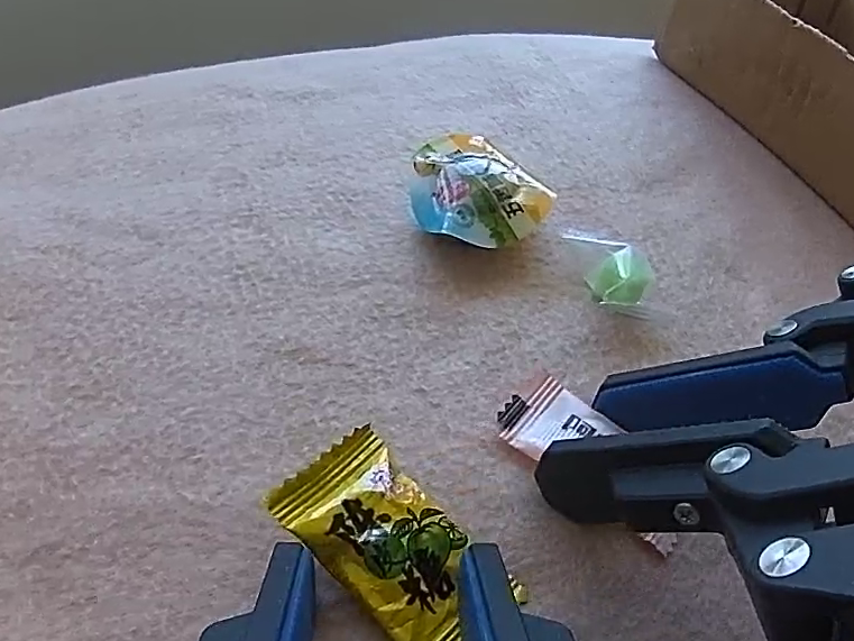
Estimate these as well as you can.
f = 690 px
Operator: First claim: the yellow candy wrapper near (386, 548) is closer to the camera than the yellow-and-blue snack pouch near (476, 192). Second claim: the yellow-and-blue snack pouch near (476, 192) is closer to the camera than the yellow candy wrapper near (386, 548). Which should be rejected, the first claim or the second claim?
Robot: the second claim
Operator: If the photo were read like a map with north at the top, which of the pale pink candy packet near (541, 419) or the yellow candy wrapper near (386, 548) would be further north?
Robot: the pale pink candy packet
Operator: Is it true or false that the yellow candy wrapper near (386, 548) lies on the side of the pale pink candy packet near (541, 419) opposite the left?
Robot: false
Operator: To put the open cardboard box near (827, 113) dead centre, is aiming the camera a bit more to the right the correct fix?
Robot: yes
